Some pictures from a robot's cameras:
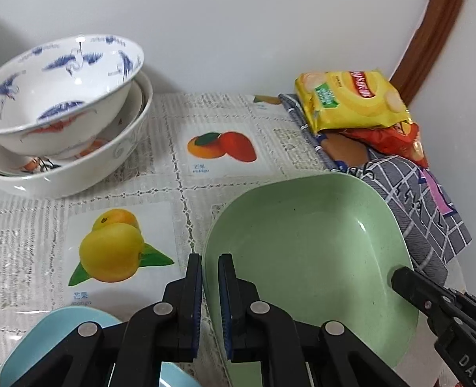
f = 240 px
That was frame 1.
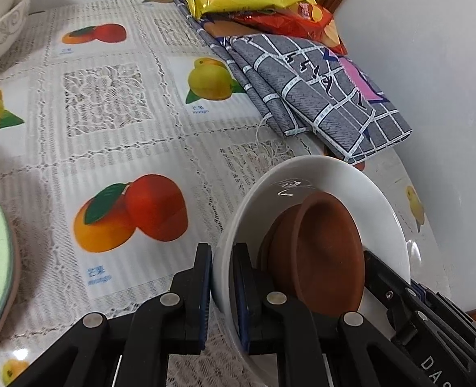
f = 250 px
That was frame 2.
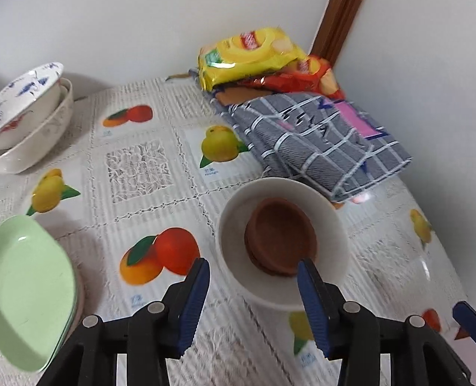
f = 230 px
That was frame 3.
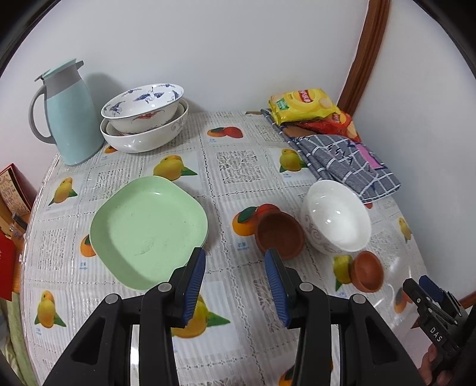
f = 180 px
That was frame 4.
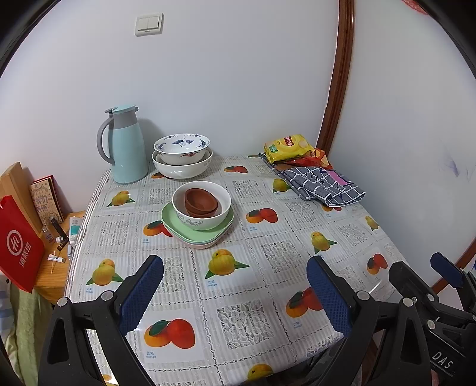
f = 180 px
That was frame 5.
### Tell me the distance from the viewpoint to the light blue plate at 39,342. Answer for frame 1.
102 mm.

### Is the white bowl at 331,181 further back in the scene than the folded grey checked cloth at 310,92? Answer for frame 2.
No.

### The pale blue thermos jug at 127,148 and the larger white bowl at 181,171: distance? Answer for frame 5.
186 mm.

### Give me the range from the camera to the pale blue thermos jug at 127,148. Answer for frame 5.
449 mm.

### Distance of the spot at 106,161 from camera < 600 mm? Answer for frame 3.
Yes.

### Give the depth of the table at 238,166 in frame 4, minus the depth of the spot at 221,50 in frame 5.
-118 mm.

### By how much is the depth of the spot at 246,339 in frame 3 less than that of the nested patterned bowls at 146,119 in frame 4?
86 mm.

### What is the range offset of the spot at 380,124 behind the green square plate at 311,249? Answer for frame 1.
152 mm.

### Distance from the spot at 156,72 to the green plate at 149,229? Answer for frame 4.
386 mm.

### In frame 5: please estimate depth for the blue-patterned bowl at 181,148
609 mm.

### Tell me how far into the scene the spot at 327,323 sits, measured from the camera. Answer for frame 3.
65 mm.

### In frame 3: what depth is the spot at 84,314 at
163 mm.

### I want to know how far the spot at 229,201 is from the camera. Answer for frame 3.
193 mm.

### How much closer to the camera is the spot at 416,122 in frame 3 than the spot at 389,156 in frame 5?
126 mm.

